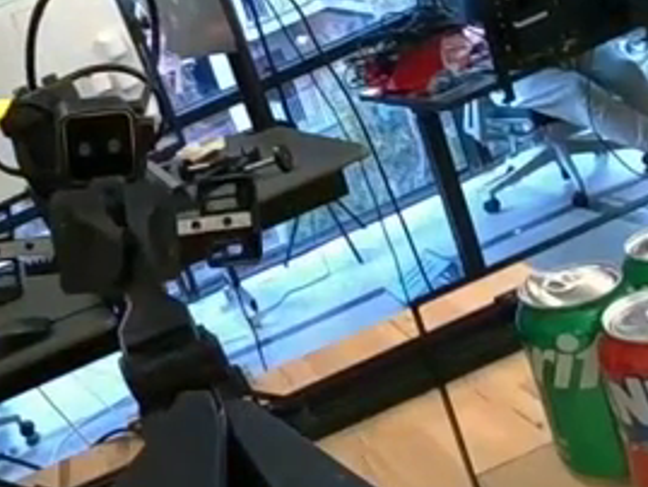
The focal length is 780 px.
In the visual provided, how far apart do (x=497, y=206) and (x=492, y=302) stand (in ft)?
9.312

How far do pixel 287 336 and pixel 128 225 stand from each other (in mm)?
2674

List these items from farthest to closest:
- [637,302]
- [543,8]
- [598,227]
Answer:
[598,227], [543,8], [637,302]

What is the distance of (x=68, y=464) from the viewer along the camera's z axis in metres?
0.844

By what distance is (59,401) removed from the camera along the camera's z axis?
3.113 meters

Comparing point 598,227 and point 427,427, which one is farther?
point 598,227

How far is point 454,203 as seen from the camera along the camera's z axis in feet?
9.452

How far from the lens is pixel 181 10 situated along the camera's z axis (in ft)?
4.099

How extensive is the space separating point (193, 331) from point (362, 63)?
245.3 cm

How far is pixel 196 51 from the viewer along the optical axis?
1.270 meters

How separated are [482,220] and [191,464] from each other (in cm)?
353.9

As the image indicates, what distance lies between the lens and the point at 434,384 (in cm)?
76.1

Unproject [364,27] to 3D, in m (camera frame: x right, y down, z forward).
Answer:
(0.161, -0.962, 3.673)

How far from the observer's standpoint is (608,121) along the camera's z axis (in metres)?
3.031

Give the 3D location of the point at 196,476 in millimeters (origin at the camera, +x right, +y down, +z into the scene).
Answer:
(-13, 23, 76)

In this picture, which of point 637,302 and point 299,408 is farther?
point 299,408

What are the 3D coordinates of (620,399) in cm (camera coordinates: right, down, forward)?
(14.5, 7.9, 42.5)

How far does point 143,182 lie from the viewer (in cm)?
47.7

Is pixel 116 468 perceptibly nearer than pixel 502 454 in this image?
No

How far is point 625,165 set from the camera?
343.3 cm

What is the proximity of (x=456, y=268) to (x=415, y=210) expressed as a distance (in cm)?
69.3

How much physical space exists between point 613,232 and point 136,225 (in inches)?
109.94

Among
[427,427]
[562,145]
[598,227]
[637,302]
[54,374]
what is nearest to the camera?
[637,302]
